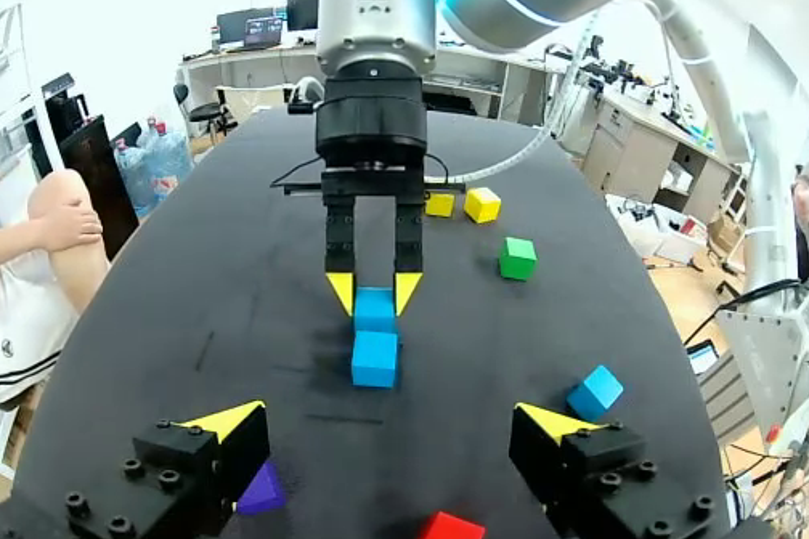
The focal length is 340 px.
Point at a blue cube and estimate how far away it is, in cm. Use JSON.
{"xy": [374, 358], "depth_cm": 22.9}
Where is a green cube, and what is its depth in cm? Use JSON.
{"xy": [520, 254], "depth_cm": 31.4}
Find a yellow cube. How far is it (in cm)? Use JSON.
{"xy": [480, 201], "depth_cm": 37.6}
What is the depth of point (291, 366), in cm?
25.2
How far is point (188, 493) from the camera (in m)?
0.053
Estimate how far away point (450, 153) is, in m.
0.532
